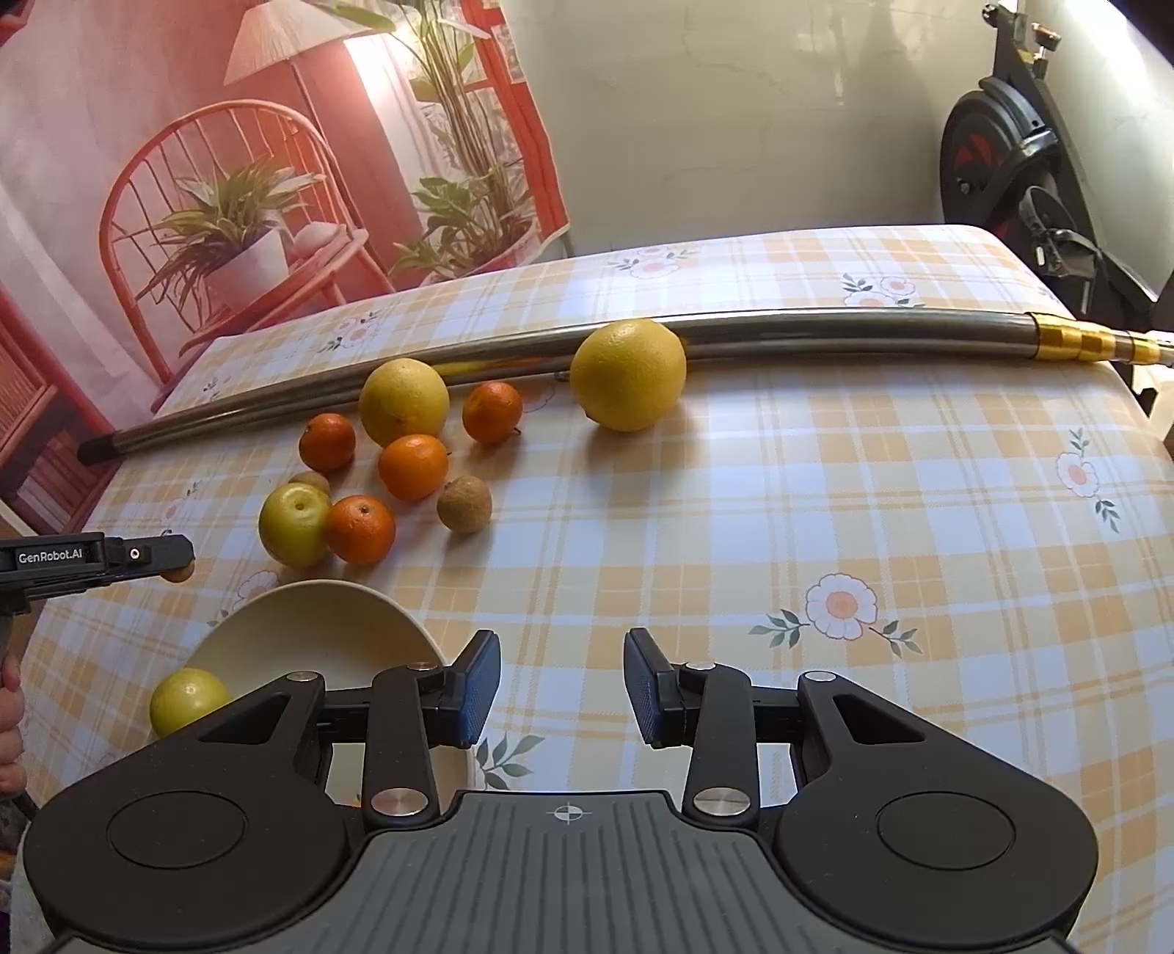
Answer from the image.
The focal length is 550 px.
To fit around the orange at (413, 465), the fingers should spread 39 mm.
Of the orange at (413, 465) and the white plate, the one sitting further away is the orange.
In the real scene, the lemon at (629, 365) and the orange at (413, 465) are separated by 124 mm, point to point.
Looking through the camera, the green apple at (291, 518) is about 268 mm away.
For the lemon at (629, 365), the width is 59 mm.
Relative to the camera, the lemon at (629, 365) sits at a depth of 259 mm.
